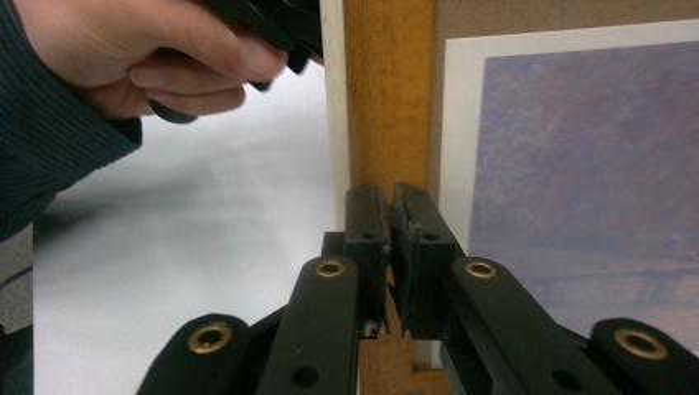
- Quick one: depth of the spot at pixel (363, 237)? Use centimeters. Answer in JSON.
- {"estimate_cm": 7.4}
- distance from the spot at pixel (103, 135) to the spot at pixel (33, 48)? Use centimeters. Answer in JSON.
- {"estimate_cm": 4.7}
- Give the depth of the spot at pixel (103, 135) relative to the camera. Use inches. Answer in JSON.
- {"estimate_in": 6.8}
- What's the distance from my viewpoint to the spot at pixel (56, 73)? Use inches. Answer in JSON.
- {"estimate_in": 5.7}
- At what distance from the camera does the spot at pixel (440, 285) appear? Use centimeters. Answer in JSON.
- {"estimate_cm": 7.3}
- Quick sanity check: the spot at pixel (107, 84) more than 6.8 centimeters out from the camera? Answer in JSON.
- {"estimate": true}
